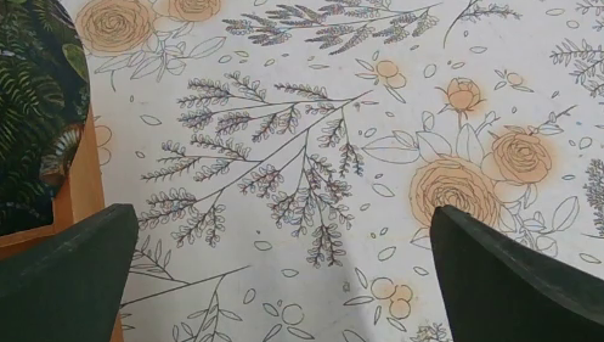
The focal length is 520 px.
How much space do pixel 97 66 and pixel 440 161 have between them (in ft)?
0.54

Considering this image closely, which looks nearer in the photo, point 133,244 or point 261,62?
point 133,244

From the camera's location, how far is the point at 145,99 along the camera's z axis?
0.23 m

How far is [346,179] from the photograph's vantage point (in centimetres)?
22.6

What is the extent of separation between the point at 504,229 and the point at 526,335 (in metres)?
0.14

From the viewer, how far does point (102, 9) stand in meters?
0.26

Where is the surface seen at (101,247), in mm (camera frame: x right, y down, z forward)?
(-47, 18, 123)

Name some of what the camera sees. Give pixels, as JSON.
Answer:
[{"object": "orange wooden tray", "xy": [88, 174]}]

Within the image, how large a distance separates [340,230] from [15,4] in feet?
0.46

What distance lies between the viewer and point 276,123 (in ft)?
0.77

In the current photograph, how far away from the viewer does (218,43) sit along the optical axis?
0.830 ft

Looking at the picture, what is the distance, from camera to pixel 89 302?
11.7 cm

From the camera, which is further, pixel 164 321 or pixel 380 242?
pixel 380 242

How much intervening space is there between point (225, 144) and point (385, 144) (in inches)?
2.81

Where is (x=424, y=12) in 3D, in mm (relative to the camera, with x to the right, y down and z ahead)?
(65, -83, 273)

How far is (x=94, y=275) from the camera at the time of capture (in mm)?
119

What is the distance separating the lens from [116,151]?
0.22 m

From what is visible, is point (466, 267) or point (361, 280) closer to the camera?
point (466, 267)
